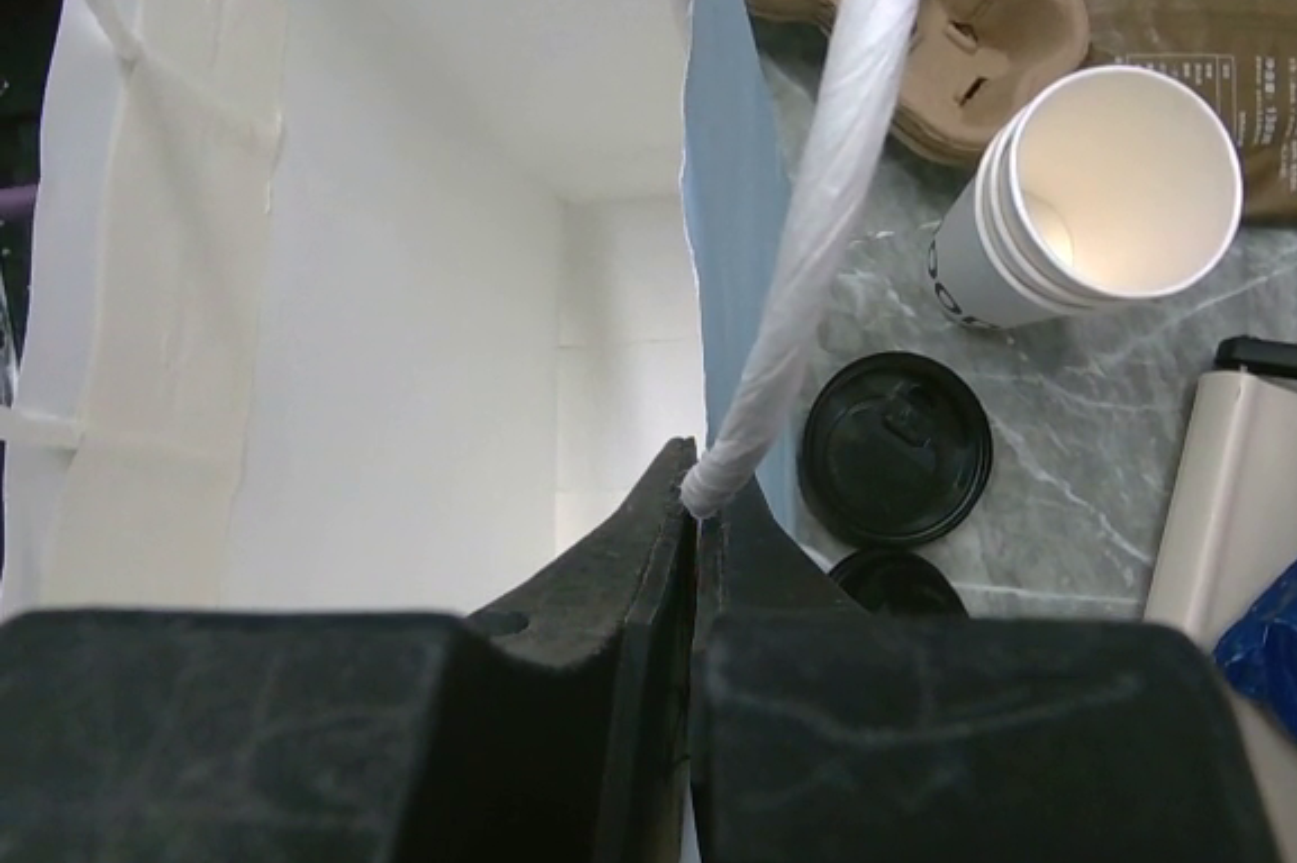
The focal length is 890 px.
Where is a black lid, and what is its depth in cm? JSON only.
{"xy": [895, 452], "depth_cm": 43.3}
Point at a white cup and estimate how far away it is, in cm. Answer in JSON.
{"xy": [1102, 201], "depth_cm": 36.4}
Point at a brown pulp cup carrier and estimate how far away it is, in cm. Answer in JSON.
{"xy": [1001, 30], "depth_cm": 43.9}
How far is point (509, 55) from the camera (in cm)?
27.6
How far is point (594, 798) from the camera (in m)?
0.06
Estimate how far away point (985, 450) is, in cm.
42.7
